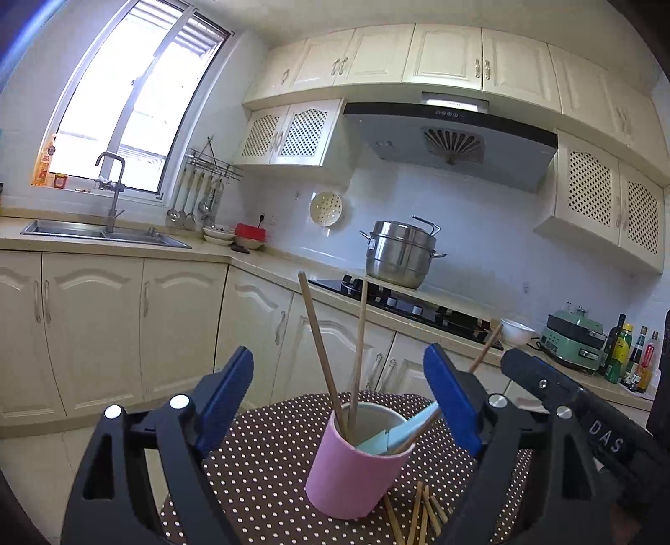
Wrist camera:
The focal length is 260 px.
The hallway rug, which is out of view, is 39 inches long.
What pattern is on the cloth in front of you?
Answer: White polka dots
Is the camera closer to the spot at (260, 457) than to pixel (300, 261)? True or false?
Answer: True.
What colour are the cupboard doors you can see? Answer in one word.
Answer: Cream
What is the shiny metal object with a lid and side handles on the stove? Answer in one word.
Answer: Pot
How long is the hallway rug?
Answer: The hallway rug is 39 inches long.
